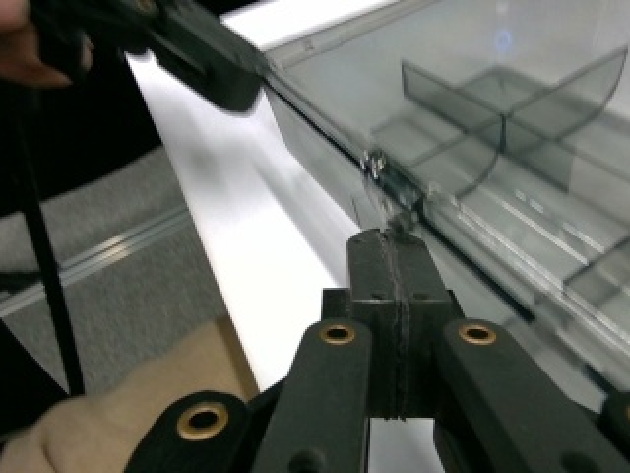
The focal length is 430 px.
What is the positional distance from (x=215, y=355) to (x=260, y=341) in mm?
105

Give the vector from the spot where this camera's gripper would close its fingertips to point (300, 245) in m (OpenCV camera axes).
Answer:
(-0.022, -0.003, 0.048)

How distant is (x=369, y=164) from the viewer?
0.092 metres

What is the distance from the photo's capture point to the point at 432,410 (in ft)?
0.237

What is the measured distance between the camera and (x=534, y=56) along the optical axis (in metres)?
0.197

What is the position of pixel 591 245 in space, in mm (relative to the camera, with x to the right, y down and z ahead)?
(86, 3, 126)

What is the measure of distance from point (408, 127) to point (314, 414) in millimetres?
164

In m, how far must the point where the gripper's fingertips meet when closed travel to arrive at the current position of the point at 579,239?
0.069

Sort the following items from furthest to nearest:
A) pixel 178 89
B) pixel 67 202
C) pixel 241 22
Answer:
pixel 67 202 > pixel 241 22 > pixel 178 89

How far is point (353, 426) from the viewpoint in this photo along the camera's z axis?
0.049 meters

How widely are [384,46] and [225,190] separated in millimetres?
92

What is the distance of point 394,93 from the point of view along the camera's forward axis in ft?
0.626

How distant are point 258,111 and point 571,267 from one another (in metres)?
0.176

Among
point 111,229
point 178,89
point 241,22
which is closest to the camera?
point 178,89

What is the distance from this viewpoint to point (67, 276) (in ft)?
3.711

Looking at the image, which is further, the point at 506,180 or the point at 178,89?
the point at 178,89

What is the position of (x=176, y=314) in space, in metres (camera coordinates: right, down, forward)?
(-0.300, 0.170, 0.958)

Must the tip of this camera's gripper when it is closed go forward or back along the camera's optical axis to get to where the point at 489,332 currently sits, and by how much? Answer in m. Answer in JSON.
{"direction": "back", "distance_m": 0.046}

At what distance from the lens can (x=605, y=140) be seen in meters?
0.155

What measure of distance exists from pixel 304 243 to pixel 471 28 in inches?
4.84

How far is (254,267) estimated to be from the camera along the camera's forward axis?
158 mm

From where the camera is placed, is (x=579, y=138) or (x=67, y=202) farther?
(x=67, y=202)

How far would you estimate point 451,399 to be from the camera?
2.37 inches

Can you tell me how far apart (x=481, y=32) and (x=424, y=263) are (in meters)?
0.153

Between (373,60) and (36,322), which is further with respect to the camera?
(36,322)

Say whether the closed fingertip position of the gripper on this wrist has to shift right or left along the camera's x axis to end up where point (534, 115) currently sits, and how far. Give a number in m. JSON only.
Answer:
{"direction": "right", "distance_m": 0.064}

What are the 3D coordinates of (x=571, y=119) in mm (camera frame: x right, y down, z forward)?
(104, -47, 165)
